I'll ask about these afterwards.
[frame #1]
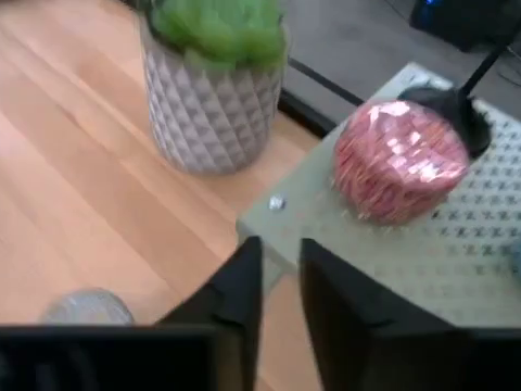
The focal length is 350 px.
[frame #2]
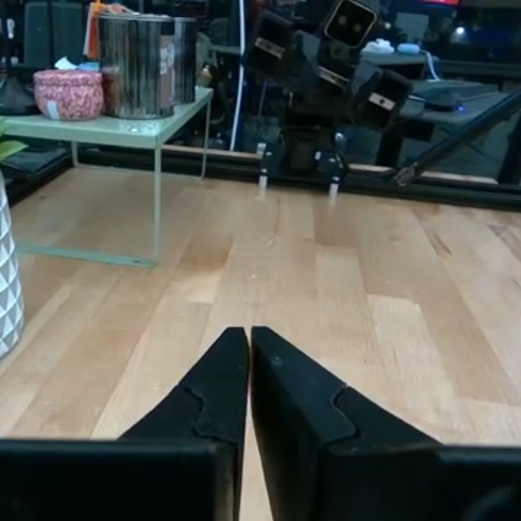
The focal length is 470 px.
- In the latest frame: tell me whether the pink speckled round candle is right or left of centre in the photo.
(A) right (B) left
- (B) left
